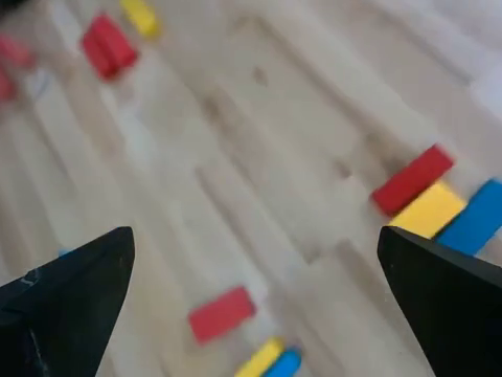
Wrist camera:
Q1. Measured only along the gripper's pointing direction, how far away from the fingertips is the blue block located at (496, 202)? Roughly is fine.
A1. 0.16 m

Q2. The yellow block located at (437, 205): still ahead of the fingertips after they advance 0.32 m in the direction they face? Write 1 for yes and 0 for no.
A2. 0

Q3. How far must you still advance to be level with the red block located at (395, 194)? Roughly is fine.
A3. 0.19 m

Q4. What is the lateral distance, with direction, from the gripper tips to the yellow block located at (437, 205)? Roughly is fine.
A4. Right 0.16 m

